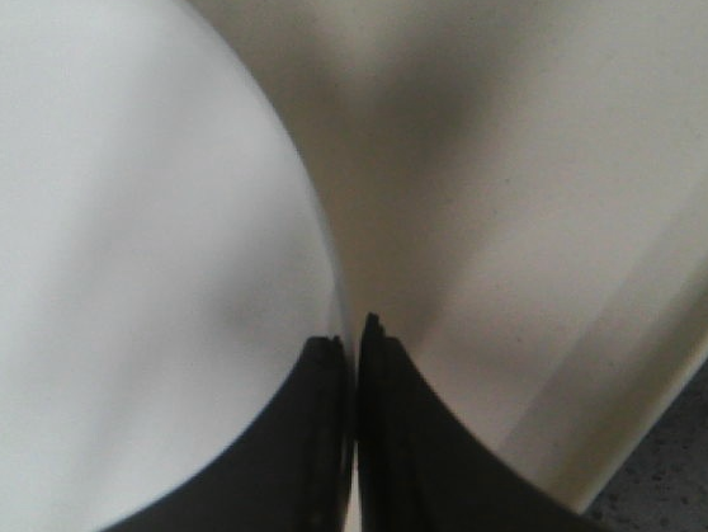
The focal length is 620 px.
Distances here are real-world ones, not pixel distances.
Tell me the distance between the spot at (621,452) and the spot at (249,188).
=> That's roughly 10.7 cm.
Let me know the depth of the spot at (47,362).
=> Estimated at 17.5 cm.
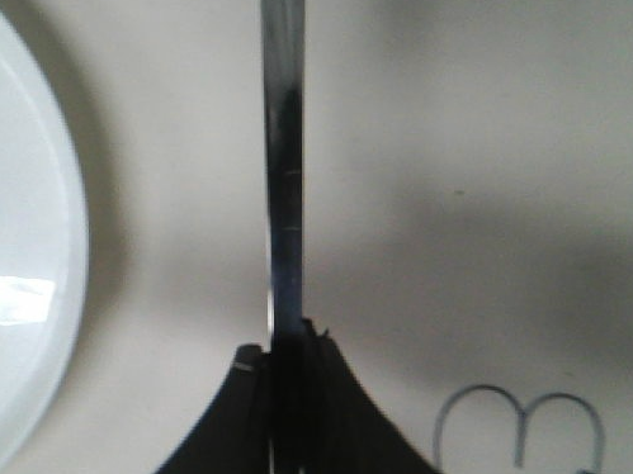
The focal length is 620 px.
Tell me the distance between the spot at (163,371) and the spot at (617,261).
=> That's roughly 13.8 cm.
Let me know the depth of the spot at (42,238).
=> Estimated at 17.9 cm.
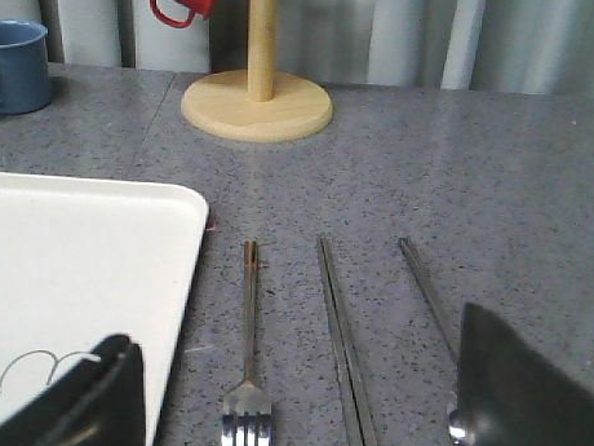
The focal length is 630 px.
Tell me the distance between the spot at (456,122) and the spot at (402,7).
=> That's roughly 13.5 cm.
Let me know the depth of the spot at (54,48).
=> Estimated at 69.8 cm.
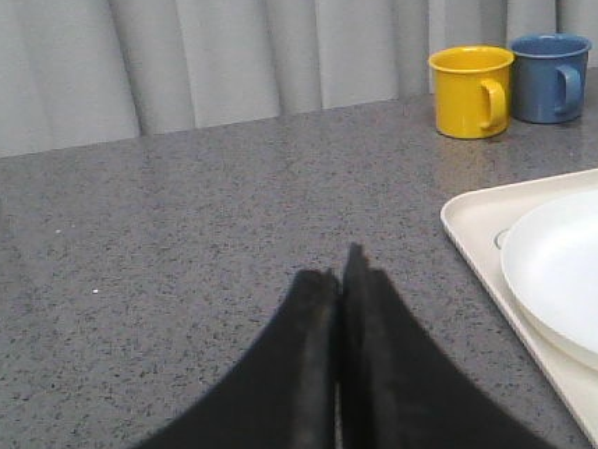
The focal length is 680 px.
Tell me the distance between the spot at (28,80) and the spot at (159,425).
=> That's roughly 44.5 cm.
Let me know the depth of the spot at (248,267).
=> Estimated at 47.2 cm.
